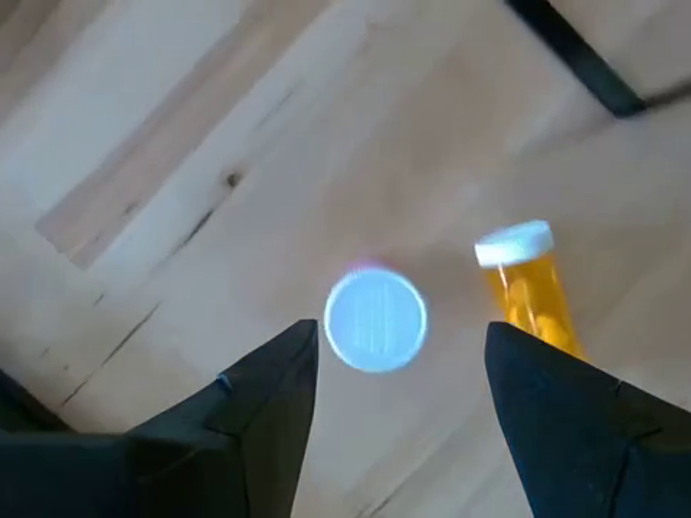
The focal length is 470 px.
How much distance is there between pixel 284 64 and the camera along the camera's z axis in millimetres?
173

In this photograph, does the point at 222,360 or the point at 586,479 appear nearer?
the point at 586,479

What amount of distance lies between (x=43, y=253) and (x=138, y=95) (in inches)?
2.78

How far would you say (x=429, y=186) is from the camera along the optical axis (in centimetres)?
17.7

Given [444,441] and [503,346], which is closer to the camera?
[503,346]

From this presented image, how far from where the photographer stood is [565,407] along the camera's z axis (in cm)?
7.2

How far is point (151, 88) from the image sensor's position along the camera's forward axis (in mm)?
176

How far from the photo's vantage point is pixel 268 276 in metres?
0.18

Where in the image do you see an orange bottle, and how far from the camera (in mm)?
[536, 292], 165 mm

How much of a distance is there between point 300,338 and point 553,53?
0.15 m

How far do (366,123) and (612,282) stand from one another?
11.5cm

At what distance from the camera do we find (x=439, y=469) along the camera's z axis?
0.19 m

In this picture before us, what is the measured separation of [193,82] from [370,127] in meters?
0.07

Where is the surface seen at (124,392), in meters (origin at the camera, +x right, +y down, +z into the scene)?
(-0.087, 0.053, 0.188)

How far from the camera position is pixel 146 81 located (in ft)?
0.58

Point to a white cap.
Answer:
[376,320]

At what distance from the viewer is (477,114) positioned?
0.568 ft

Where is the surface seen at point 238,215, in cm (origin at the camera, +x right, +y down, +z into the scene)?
(-4.1, -1.7, 18.0)
